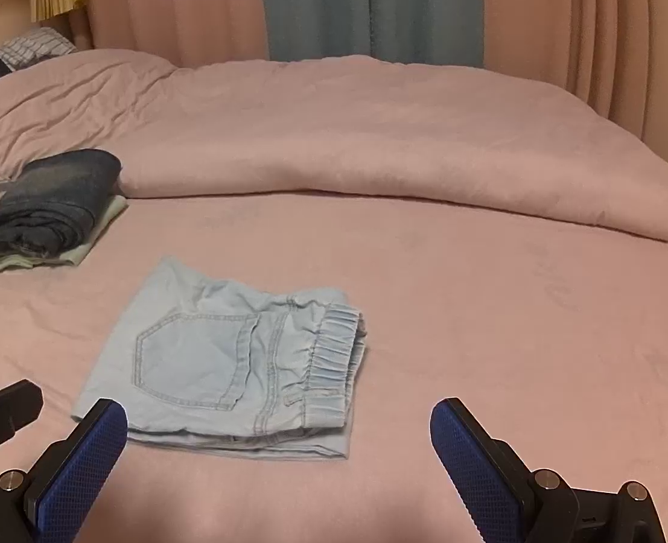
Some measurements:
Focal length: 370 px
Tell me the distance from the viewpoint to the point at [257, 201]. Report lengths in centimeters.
52.7 centimeters
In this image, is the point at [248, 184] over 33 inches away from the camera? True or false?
false
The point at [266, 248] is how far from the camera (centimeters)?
43.8 centimeters
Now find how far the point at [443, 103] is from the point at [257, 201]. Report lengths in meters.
0.447 meters
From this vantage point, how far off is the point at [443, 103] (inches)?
27.1 inches
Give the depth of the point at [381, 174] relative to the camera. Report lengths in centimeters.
49.8 centimeters
